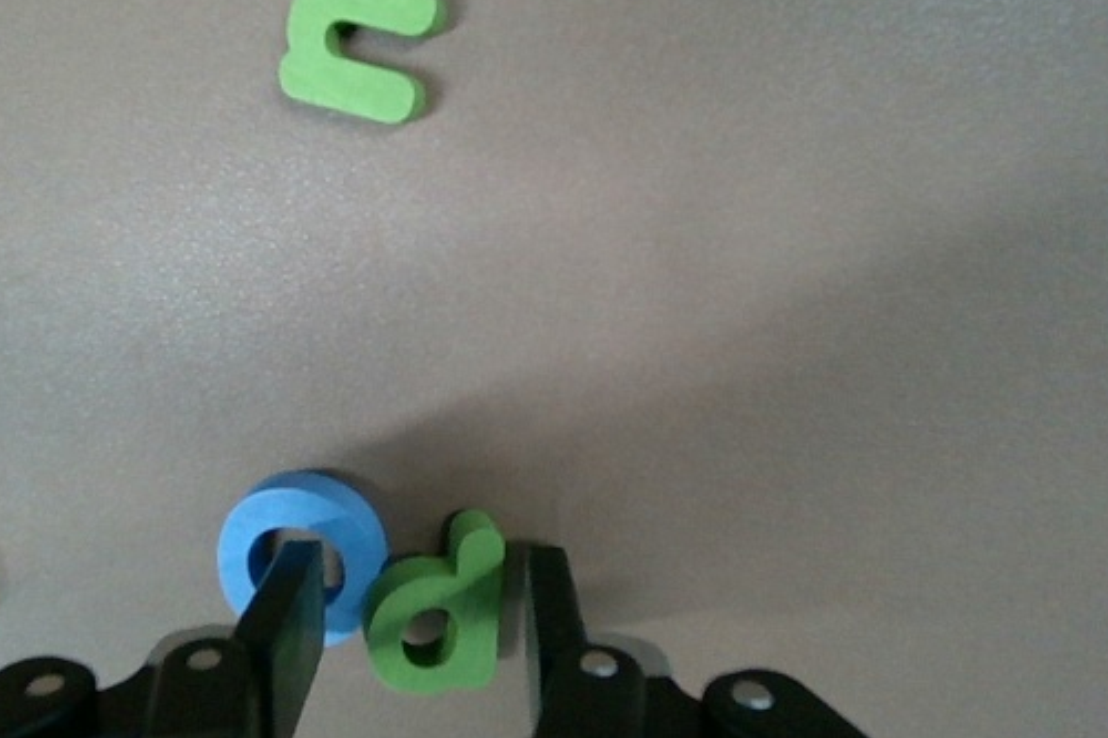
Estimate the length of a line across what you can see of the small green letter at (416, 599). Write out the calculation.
Physical size ≈ 2.4 cm
Edges: (368, 596), (499, 605)
Size in pixels = √((499 - 368)² + (605 - 596)²) = 131 px
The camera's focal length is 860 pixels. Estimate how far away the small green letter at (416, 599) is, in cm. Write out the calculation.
Distance = focal length × physical size / size in pixels = 860 × 2.4 / 131 = 15.8 cm
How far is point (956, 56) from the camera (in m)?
0.133
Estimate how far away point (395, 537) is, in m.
0.163
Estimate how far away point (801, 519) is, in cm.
15.1
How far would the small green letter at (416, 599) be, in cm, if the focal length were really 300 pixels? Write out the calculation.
Distance = focal length × physical size / size in pixels = 300 × 2.4 / 131 = 5.5 cm
